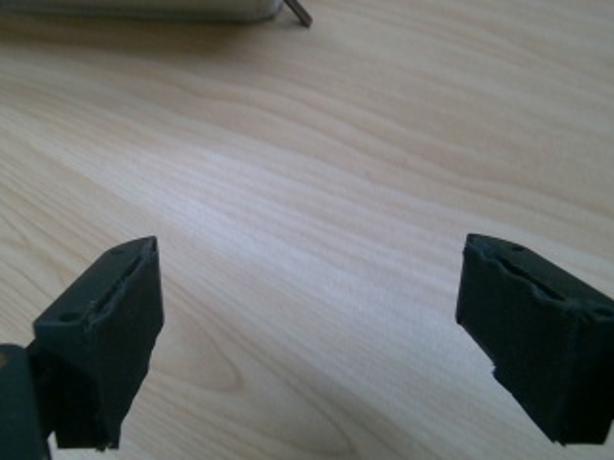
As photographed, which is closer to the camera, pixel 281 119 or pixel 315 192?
pixel 315 192

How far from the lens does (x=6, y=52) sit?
224 mm

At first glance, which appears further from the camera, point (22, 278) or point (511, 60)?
point (511, 60)

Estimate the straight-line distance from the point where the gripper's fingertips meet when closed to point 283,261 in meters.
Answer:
0.050

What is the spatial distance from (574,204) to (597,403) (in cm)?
13.5

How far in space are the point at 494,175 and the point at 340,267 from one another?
0.277ft

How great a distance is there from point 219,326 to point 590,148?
0.606ft

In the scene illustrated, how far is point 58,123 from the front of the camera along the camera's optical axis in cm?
19.6

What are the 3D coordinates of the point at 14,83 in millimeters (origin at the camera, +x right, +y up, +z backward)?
(-157, 79, -211)

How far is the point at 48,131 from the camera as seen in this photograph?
193 mm

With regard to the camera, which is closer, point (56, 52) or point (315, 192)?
point (315, 192)

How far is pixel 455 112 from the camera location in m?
0.211

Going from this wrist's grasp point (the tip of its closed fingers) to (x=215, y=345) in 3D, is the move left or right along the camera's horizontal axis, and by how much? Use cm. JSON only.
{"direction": "left", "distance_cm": 3.1}

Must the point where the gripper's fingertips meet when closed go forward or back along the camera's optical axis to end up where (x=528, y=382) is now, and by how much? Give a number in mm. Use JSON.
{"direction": "back", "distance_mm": 34}

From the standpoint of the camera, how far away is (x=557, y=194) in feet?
0.611

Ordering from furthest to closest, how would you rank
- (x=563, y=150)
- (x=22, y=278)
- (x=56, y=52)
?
(x=56, y=52)
(x=563, y=150)
(x=22, y=278)

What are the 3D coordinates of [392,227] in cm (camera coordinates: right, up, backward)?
(3.4, 0.1, -17.3)

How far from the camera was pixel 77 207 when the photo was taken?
0.170 metres

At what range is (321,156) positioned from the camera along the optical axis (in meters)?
0.192

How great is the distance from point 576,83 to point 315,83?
135mm

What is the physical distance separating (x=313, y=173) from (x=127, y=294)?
123 millimetres

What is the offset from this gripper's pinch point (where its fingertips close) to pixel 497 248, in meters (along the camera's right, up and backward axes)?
(0.040, 0.003, 0.022)

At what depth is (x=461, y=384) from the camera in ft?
0.462

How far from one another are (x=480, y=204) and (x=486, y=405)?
82 millimetres

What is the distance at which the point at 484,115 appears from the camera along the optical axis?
0.211 metres

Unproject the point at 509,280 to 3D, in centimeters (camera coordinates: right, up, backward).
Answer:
(3.8, -1.0, -8.3)

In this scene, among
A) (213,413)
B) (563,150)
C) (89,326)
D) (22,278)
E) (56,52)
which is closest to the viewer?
(89,326)
